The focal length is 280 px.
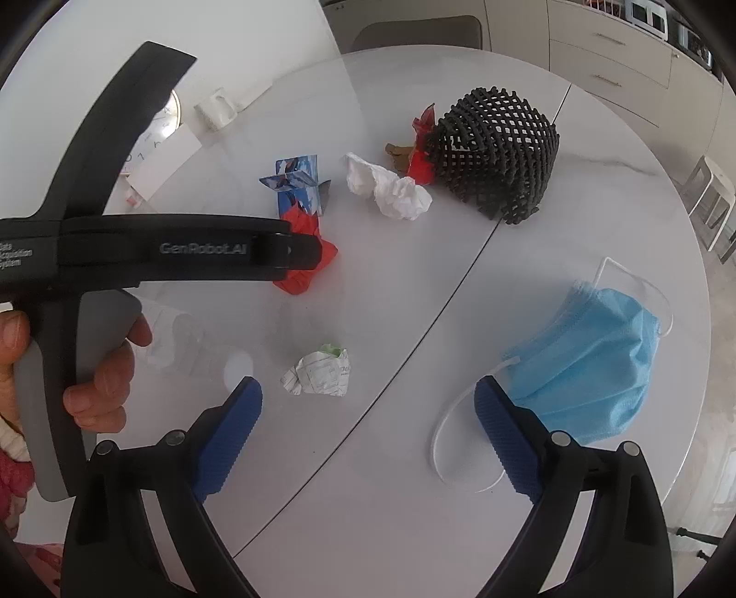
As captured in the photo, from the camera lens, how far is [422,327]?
18.6cm

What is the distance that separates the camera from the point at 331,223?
0.254m

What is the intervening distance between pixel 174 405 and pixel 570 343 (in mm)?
311

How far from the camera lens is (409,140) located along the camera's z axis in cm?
28.8

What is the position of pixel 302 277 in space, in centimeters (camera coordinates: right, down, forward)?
(-4.9, -2.0, 21.0)

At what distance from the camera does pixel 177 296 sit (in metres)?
0.277

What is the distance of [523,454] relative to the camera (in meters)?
0.070

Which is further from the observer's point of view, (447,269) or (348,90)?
(348,90)

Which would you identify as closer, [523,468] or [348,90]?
[523,468]

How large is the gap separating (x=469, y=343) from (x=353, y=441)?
9.7cm

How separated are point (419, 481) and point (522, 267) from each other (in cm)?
16.2

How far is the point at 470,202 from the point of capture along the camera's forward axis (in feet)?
0.732

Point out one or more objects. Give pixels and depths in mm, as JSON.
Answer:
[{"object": "mask", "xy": [594, 364], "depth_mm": 99}, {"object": "paper wad", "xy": [318, 373], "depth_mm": 155}]

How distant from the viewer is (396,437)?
159 mm

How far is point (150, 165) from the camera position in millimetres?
449

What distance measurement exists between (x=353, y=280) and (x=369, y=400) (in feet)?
0.301

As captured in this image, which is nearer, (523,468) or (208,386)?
(523,468)

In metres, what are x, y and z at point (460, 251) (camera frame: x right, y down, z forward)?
(0.071, -0.039, 0.204)
